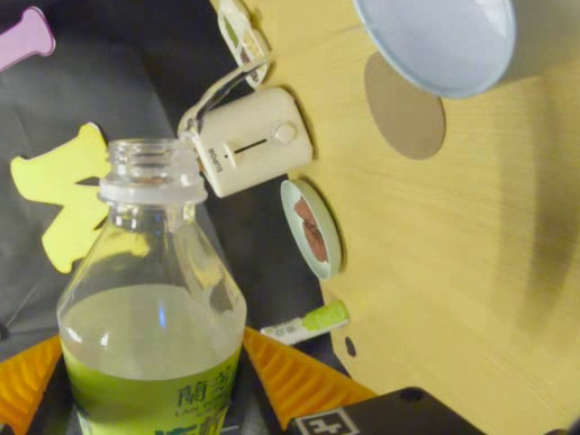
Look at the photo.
Input: If you measured from the camera, would the bottle at (152, 332) or the coaster at (405, 106) be closer?
Output: The bottle.
Input: What's the depth to the small appliance at (251, 142) (centimetres)? No need to be exact.
Output: 46 cm.
Input: Identify the one closer to the camera: point (53, 234) or point (422, 161).
Output: Point (422, 161).
Input: Along the viewing direction, how far away is point (139, 245) (centimetres)? No need to be exact.
Output: 10 cm.
Input: Depth to point (189, 247), please. In centimetres, please. No need to be exact.
Output: 11 cm.
